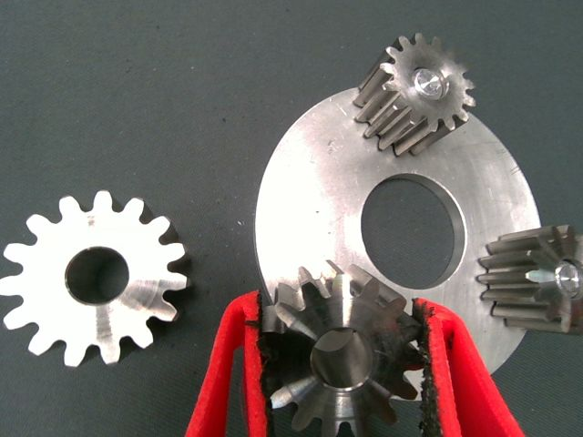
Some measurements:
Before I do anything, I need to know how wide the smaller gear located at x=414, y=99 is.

4.9 centimetres.

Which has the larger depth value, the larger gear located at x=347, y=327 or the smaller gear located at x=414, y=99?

The smaller gear.

